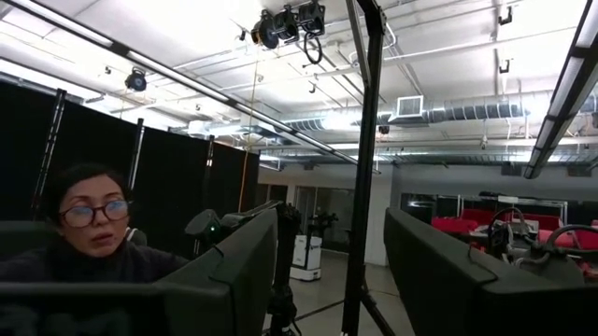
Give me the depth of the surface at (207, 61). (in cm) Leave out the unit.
354
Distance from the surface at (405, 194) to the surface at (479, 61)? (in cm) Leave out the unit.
277
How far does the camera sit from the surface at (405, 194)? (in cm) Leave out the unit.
550
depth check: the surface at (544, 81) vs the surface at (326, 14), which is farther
surface at (544, 81)
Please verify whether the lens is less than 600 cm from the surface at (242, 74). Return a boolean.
true
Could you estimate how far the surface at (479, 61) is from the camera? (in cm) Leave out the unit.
326
